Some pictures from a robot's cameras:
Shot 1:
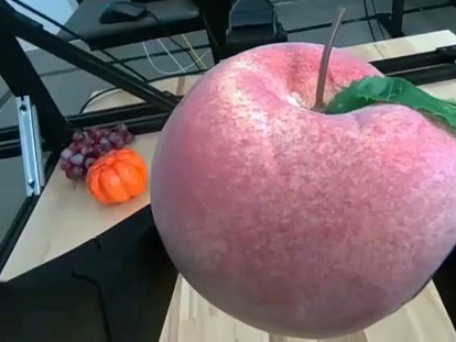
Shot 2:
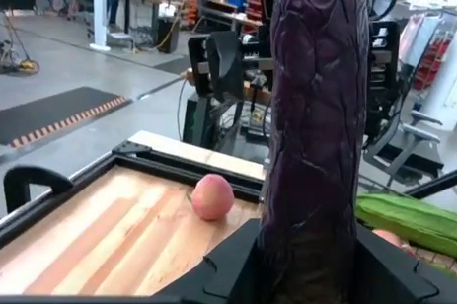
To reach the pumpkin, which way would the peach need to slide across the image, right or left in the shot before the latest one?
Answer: Left.
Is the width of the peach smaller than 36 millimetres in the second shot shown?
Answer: No.
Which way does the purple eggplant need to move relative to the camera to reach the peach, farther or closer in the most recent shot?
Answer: Farther.
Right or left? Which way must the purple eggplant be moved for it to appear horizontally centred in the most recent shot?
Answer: Left.
